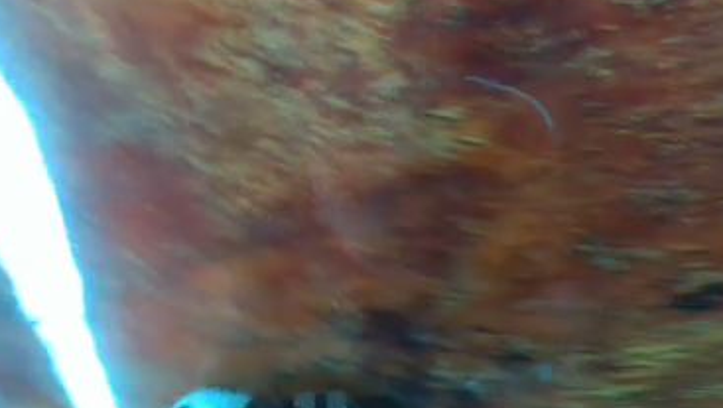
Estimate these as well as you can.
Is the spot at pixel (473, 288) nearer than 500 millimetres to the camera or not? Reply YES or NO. YES
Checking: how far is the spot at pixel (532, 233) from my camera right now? The camera is 251 millimetres from the spot at pixel (532, 233).
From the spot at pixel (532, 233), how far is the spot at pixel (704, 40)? I'd say 68 millimetres.
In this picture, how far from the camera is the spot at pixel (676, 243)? About 247 millimetres.
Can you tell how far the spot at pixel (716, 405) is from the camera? Looks like 255 millimetres.
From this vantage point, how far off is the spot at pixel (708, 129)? 241 millimetres from the camera.
